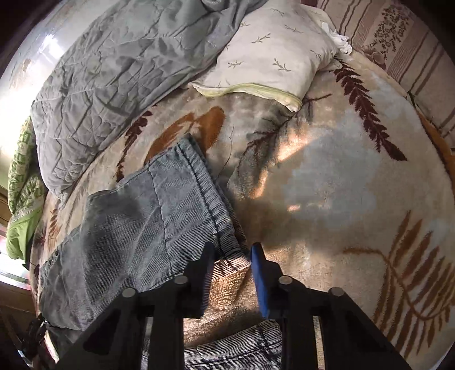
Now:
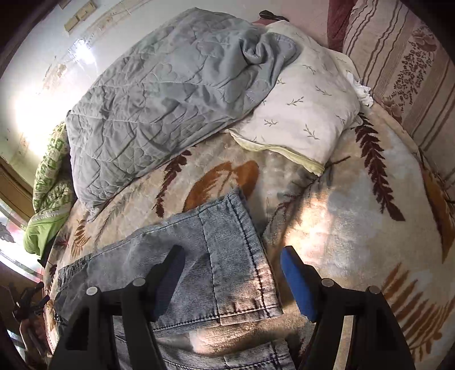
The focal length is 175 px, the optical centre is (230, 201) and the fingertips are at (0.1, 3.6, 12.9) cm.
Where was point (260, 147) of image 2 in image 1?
[224, 90]
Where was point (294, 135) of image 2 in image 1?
[262, 70]
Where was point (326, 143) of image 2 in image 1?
[300, 75]
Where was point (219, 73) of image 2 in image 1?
[176, 22]
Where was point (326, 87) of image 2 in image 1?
[297, 27]
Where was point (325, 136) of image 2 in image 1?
[298, 68]
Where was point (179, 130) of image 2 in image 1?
[136, 88]
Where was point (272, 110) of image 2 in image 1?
[236, 52]
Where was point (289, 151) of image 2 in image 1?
[257, 85]
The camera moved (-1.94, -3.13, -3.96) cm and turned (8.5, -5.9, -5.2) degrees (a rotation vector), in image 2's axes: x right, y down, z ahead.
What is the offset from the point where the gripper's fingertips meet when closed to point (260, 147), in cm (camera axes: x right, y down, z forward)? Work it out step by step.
Match in image 1: (224, 90)
Lens distortion: too large to triangulate
Depth ≈ 25.8 cm
Right of the camera ≈ 4.5 cm
Down from the camera ≈ -8.3 cm
Offset = (right, down, depth) - fingertips = (4.5, -8.3, 25.8) - (0.1, 3.6, 12.9) = (4.4, -11.9, 12.9) cm
If I closed now, would that point be between the fingertips? no
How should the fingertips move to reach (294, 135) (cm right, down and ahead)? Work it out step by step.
Match in image 1: (262, 70)
Lens distortion: too large to triangulate
Depth ≈ 20.8 cm
Right of the camera ≈ 8.4 cm
Down from the camera ≈ -8.6 cm
Offset = (right, down, depth) - fingertips = (8.4, -8.6, 20.8) - (0.1, 3.6, 12.9) = (8.3, -12.2, 7.9) cm
If I closed now, would that point be between the fingertips? no
